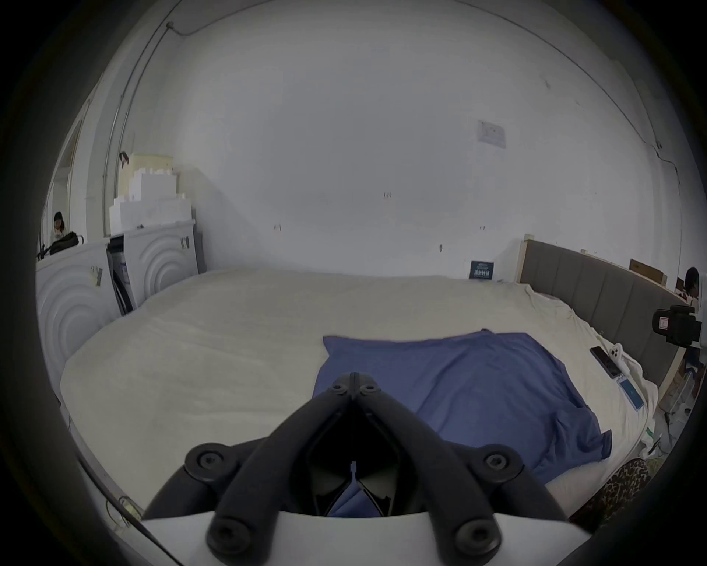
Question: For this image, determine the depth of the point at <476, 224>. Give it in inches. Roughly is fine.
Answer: Roughly 44 inches from the viewpoint.

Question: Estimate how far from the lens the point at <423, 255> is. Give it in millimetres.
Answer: Approximately 1189 millimetres.

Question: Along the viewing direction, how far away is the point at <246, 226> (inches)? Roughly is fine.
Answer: I'd say 47 inches.

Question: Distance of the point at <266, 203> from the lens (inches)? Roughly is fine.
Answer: Roughly 45 inches.

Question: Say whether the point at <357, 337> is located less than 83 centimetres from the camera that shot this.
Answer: Yes

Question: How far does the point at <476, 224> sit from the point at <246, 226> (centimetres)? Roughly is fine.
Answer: Best guess: 144 centimetres.

